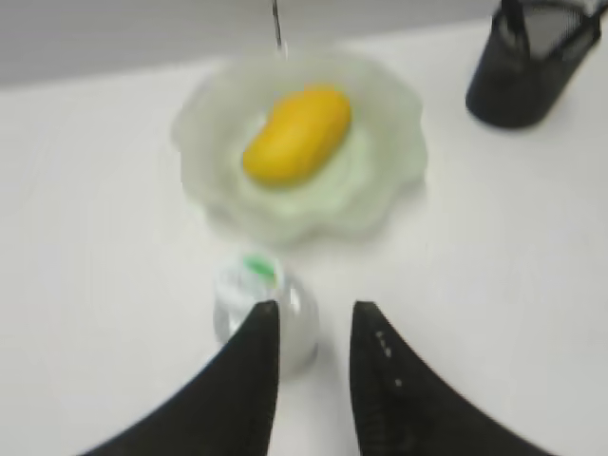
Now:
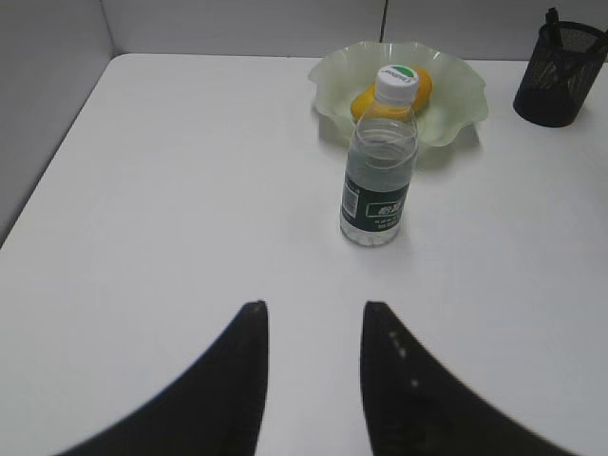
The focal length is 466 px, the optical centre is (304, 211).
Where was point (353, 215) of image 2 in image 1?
hidden
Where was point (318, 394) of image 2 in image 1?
out of view
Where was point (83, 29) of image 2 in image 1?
out of view
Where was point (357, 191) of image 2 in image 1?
hidden
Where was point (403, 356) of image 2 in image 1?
on the gripper
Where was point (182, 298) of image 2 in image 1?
out of view
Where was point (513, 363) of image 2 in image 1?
out of view
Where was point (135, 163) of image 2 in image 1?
out of view
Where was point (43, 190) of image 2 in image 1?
out of view
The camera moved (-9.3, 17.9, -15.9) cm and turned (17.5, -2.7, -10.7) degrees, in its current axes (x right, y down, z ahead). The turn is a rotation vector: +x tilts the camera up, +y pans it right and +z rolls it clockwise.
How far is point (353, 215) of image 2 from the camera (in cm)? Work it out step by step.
In image 1: hidden, so can't triangulate
Estimated depth ≈ 42.6 cm
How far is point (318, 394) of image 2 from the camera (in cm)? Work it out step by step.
In image 1: out of view, so can't triangulate
Estimated depth ≈ 34.9 cm
